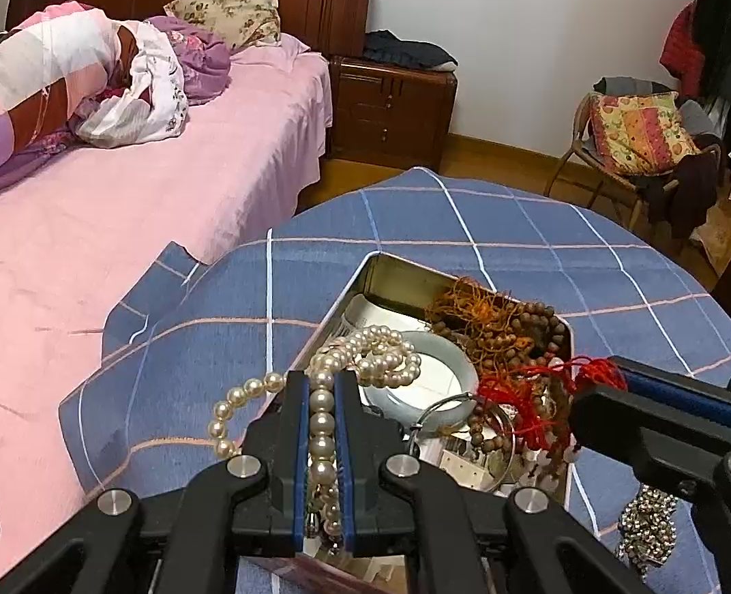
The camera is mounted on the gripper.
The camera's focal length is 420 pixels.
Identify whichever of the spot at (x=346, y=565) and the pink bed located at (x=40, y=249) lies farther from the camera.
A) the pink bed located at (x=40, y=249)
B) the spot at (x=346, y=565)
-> A
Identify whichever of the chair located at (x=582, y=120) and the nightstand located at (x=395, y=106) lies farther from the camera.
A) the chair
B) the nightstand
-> B
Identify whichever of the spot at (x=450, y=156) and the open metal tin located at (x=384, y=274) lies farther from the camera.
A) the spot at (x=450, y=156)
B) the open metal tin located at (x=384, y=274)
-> A
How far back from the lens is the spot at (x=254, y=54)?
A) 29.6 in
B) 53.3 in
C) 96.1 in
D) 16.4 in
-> B
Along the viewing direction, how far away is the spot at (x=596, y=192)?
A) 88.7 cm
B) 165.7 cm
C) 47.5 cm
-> B
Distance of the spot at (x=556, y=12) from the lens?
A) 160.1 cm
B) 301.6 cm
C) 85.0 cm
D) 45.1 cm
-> A
